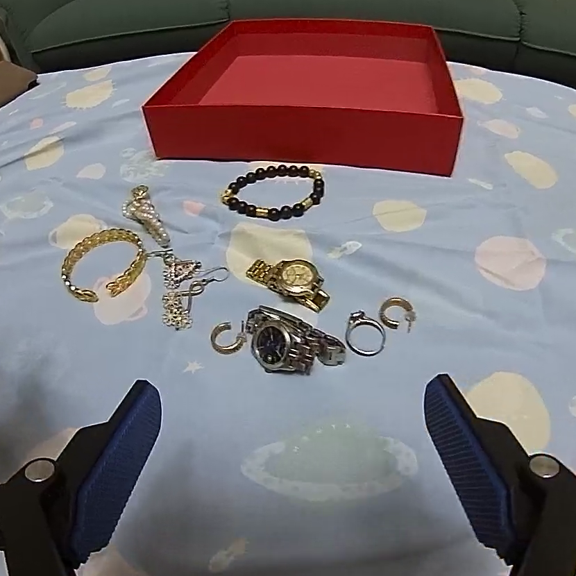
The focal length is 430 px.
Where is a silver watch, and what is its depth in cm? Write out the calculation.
Location: (287, 343)
Opposite edges: (280, 371), (304, 321)
Apparent size = √((304 − 280)² + (371 − 321)²) = 55 px
Real size ≈ 2.7 cm
Distance = focal length × real size ÷ apparent size = 430 × 2.7 ÷ 55 = 21.1 cm
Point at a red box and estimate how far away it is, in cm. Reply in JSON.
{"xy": [357, 93], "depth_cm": 39.6}
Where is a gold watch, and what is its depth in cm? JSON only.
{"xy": [295, 281], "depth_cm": 22.6}
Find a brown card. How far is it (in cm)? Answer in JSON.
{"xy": [2, 83], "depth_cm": 52.8}
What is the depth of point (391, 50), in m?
0.444
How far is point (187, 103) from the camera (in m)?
0.375
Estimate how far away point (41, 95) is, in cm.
49.7
